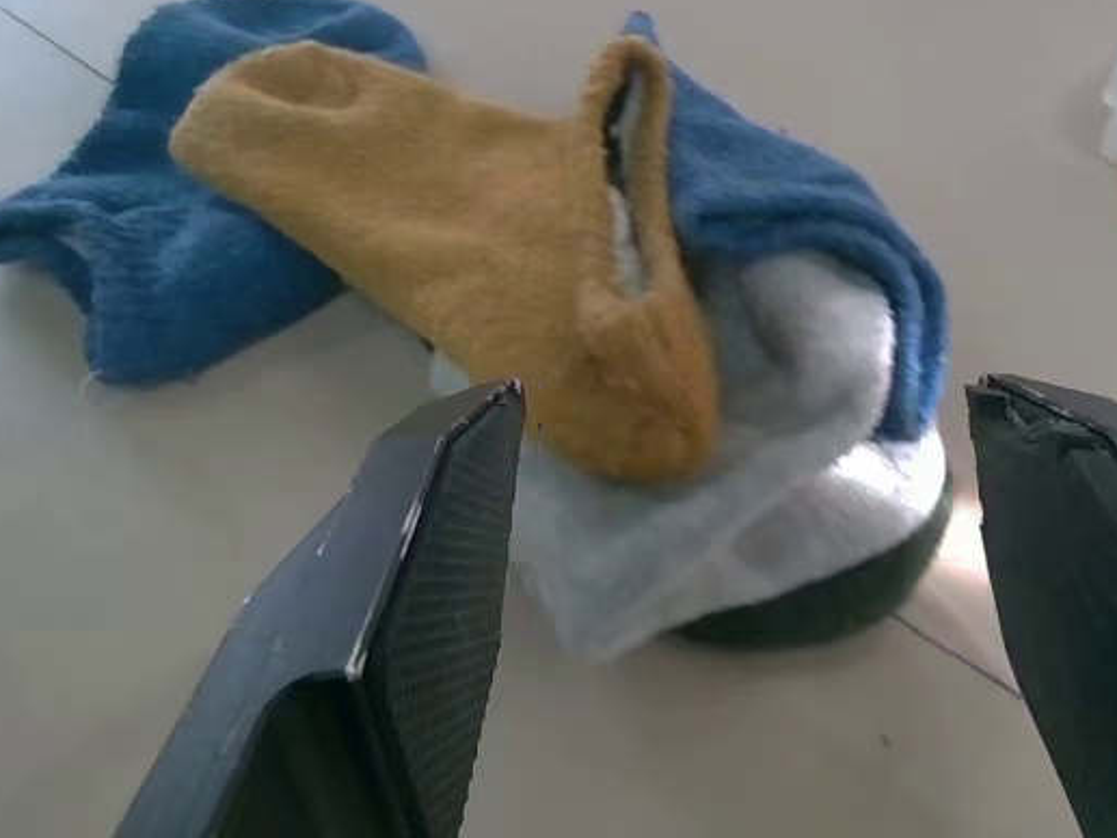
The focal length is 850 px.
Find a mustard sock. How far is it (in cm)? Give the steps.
Location: (456, 206)
Edge pixels: (412, 327), (633, 38)
Size in the image = √((633 - 412)² + (327 - 38)²) = 364 px
Real size ≈ 7.7 cm
Depth = focal length · real size / size in the image = 850 · 7.7 / 364 = 18.0 cm
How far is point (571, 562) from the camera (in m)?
0.140
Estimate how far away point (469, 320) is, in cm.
17.0
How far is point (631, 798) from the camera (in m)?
0.132
